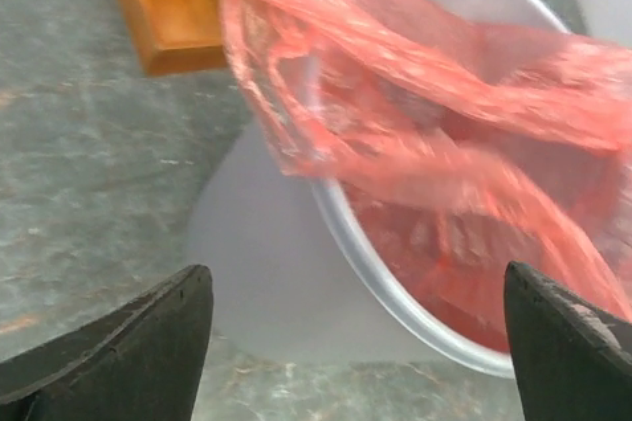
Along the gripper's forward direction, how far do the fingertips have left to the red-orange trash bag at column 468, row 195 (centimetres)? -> 7.6 centimetres
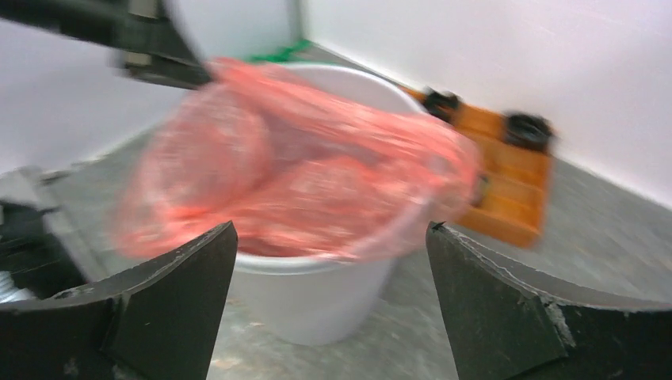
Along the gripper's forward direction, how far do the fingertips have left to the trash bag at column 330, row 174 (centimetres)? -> 7.1 centimetres
